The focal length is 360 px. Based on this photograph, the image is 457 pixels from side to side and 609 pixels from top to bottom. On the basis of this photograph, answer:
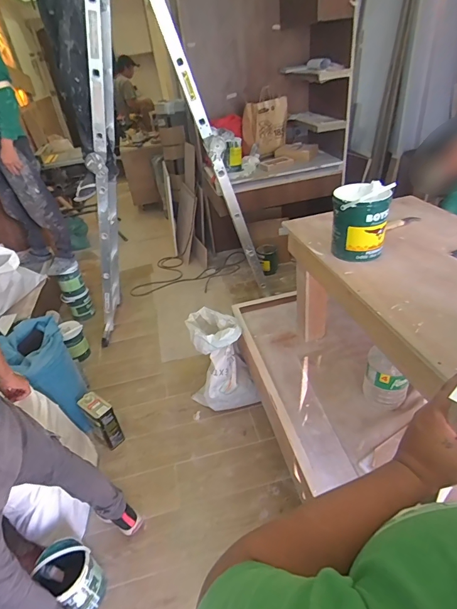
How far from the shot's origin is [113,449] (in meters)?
1.685

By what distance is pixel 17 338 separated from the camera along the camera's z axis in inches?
64.70

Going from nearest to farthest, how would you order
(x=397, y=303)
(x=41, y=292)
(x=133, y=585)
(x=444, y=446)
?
(x=444, y=446), (x=397, y=303), (x=133, y=585), (x=41, y=292)

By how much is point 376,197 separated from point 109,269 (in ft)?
5.523

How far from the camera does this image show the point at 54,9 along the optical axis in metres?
1.613

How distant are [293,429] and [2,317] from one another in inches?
62.15

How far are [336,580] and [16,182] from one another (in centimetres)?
236.8

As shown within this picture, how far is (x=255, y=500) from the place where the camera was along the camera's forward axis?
145.3cm

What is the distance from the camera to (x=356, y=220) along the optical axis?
1.070 metres

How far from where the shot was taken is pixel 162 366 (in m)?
2.072

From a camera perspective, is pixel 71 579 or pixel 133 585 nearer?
pixel 71 579

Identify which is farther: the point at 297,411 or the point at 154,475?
the point at 154,475

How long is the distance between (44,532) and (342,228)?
146.9 centimetres

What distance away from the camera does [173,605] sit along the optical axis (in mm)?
1195

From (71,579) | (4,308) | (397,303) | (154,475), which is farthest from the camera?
(4,308)

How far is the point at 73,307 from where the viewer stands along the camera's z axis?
2483 mm

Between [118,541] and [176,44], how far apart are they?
211.0cm

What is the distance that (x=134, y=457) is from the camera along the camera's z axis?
163.7 centimetres

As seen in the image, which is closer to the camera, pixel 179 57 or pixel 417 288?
pixel 417 288

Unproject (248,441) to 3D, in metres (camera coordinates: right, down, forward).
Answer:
(0.094, 0.631, 1.639)

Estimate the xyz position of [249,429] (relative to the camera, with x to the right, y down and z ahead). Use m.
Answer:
(0.099, 0.591, 1.680)

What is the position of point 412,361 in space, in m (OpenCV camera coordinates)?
(0.422, 0.130, 0.816)
